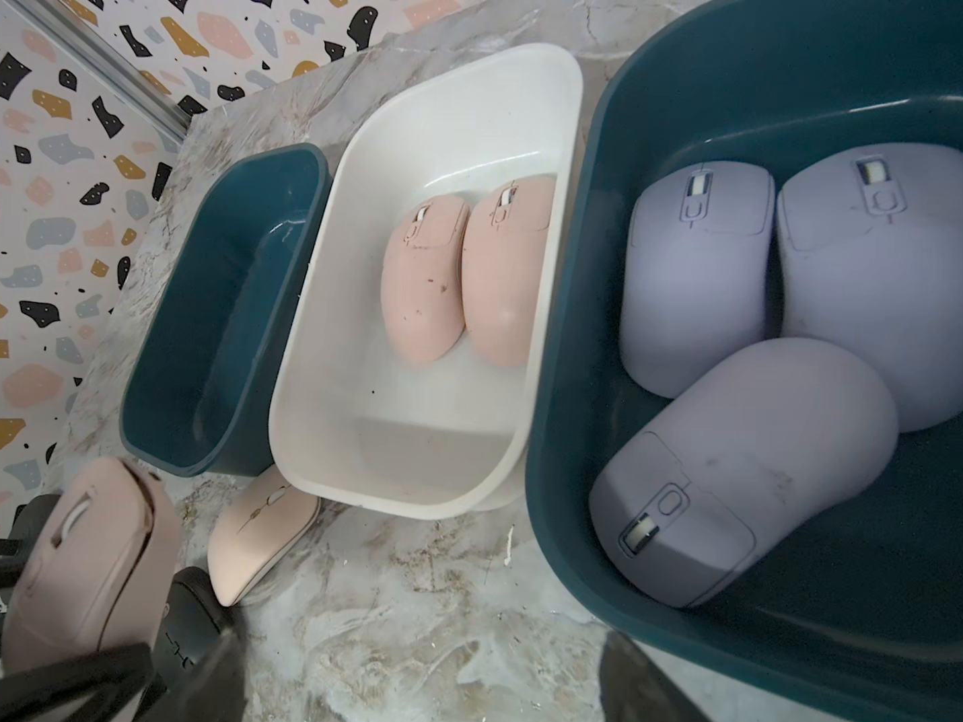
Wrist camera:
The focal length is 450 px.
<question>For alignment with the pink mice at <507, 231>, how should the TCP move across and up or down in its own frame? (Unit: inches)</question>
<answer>right: 1.7 and up: 2.2</answer>
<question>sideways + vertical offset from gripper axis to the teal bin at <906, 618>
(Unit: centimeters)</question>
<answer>right: 16.4 and down: 4.3</answer>
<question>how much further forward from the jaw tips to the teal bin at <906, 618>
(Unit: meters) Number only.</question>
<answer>0.046</answer>
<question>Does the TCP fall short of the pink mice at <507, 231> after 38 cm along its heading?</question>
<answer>No.</answer>
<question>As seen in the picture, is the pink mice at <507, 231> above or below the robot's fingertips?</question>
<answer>Above.</answer>
